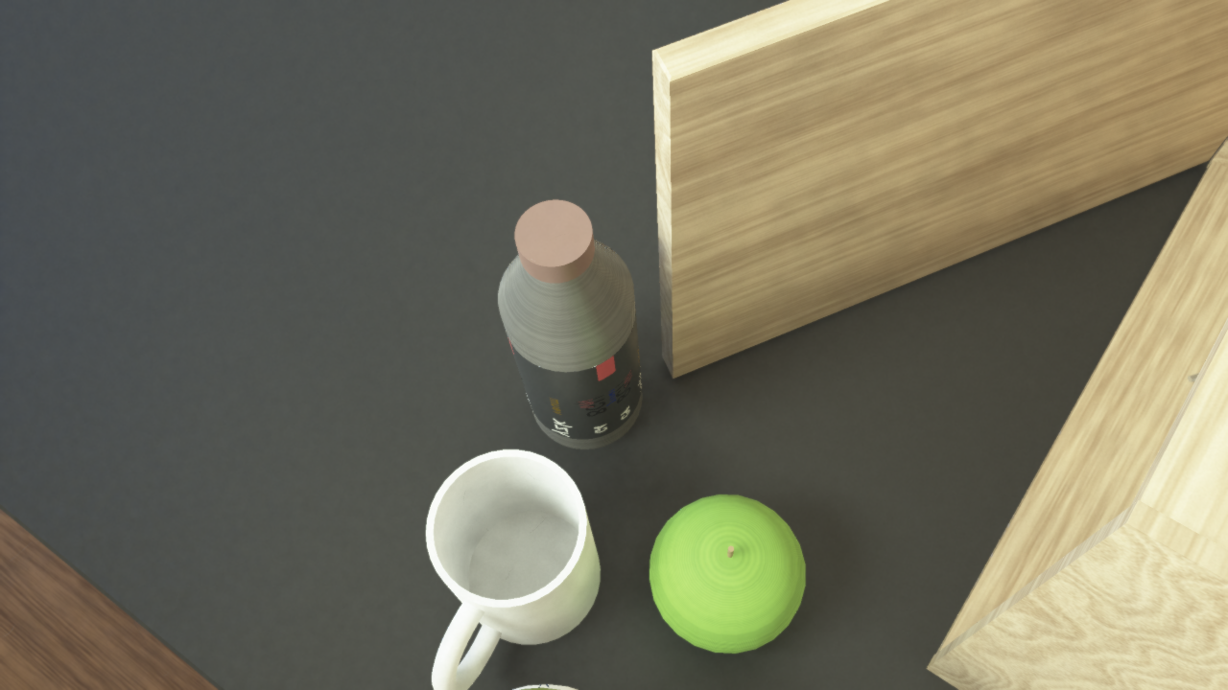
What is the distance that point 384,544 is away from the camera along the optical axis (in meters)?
0.533

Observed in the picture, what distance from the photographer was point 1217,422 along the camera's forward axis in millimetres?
284

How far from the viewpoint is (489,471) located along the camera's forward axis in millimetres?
469

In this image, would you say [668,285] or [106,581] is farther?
[106,581]

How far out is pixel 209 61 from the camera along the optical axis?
67.1 centimetres

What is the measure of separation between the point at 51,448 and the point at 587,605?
0.299 m

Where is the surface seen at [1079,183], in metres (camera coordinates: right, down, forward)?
(0.240, -0.083, 0.552)

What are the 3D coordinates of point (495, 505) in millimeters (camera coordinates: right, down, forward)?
(-56, 76, 509)

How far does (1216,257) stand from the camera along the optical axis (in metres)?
0.567

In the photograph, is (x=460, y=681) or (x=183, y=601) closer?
(x=460, y=681)

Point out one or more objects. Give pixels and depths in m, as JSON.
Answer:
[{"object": "mug", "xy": [508, 554], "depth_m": 0.523}]

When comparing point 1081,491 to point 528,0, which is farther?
point 528,0

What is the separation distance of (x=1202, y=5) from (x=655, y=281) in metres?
0.284

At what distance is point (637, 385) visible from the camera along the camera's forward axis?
524 mm

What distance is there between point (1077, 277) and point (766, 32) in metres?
0.309

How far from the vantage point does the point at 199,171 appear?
25.04 inches

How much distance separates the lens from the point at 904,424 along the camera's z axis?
54.5 cm

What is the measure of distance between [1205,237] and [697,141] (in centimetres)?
34.6
